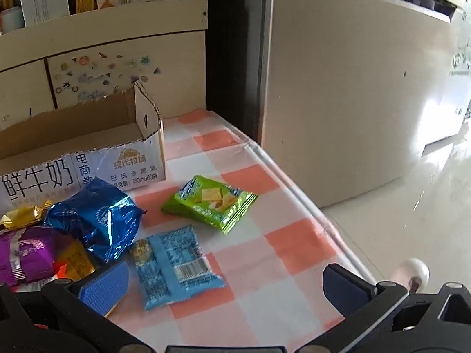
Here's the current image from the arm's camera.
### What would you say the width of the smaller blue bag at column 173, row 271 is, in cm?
6.1

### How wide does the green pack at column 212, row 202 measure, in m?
0.076

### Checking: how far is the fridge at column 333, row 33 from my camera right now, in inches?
16.9

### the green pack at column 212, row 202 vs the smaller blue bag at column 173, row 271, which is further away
green pack

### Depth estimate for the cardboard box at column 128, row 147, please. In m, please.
0.318

